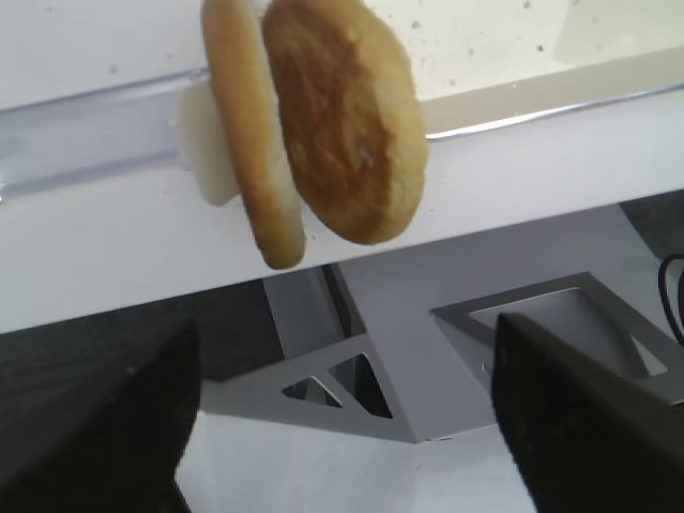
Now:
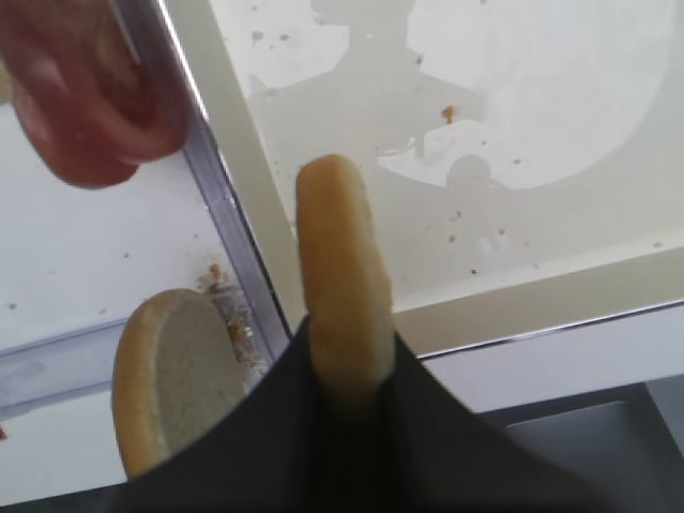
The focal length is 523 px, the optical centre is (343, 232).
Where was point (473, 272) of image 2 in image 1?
[540, 49]
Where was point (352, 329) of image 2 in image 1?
moved
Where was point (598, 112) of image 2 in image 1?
out of view
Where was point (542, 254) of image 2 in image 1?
[609, 33]
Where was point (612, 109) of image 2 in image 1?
out of view
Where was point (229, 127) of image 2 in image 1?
out of view
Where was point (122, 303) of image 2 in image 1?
[143, 57]
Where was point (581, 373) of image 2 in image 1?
[615, 179]
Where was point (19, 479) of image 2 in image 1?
out of view
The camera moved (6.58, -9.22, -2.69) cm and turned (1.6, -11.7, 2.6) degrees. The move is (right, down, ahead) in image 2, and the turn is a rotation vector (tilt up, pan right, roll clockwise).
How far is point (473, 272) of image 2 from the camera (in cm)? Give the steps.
Same point in image 1: (540, 49)
Lens distortion: small
Without the rotation = (540, 49) rotated by (-1.6, 11.7, -2.6) degrees = (662, 35)
Shift in y = 35 - 272 = -237 px
Pixels from centre = 35 - 232 = -197 px
Depth = (focal length * move down - pixels from centre * move ahead) / shift = (523 * (-9.22) - (-197) * (-2.69)) / (-237) = (-4822.06 - 529.93) / (-237) = -5351.99 / (-237) = 22.6 cm
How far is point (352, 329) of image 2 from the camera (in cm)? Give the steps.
Same point in image 1: it moved, so can't triangulate
Depth by eye ≈ 9.4 cm
